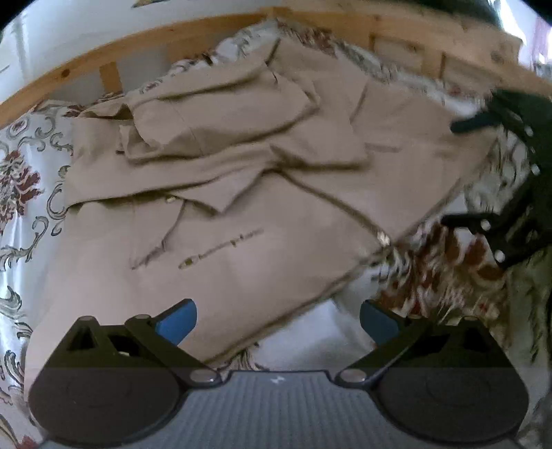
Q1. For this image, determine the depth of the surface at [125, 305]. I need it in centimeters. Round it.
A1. 16 centimeters, roughly.

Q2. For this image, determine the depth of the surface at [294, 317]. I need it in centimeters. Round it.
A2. 16 centimeters, roughly.

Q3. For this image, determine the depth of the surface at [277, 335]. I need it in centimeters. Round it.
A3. 15 centimeters, roughly.

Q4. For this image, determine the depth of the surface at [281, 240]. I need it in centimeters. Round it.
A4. 20 centimeters, roughly.

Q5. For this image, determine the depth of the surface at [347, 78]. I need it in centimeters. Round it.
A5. 38 centimeters, roughly.

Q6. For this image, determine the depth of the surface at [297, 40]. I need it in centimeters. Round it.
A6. 47 centimeters, roughly.

